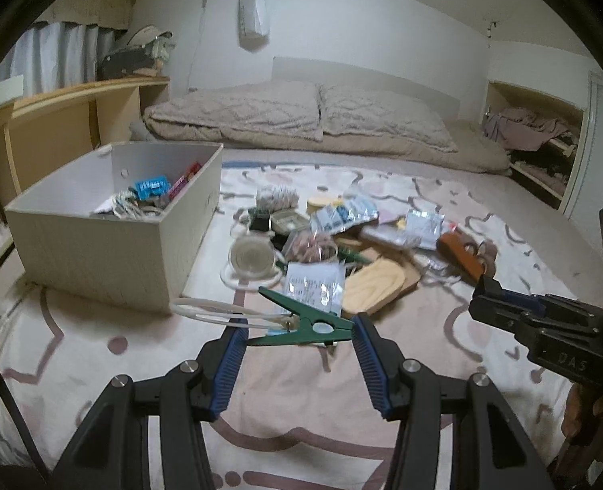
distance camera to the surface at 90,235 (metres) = 0.163
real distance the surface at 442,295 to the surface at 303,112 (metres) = 0.854
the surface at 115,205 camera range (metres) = 0.369
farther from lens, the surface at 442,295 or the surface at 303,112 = surface at 303,112
